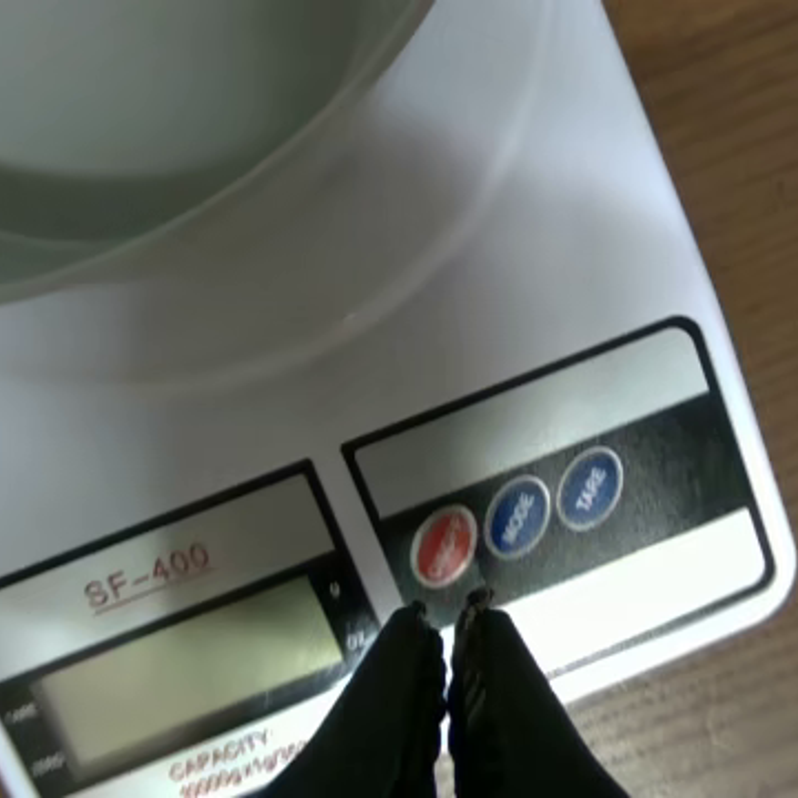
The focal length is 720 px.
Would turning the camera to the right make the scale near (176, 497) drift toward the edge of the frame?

Yes

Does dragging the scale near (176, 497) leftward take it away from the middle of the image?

Yes

